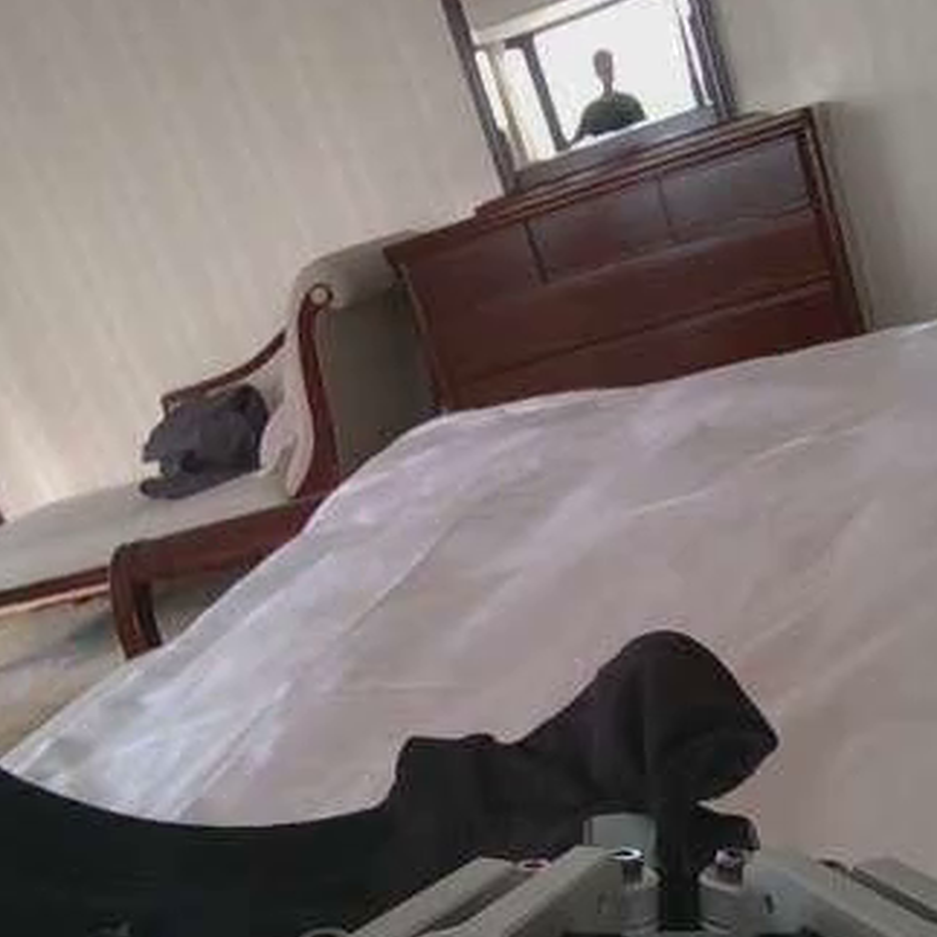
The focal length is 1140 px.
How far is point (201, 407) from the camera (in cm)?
337.1
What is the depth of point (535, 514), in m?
1.03
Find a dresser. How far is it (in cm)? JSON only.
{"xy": [683, 259], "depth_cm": 286.0}
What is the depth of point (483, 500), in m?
1.14
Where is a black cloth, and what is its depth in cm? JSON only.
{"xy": [204, 442], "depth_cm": 331.7}
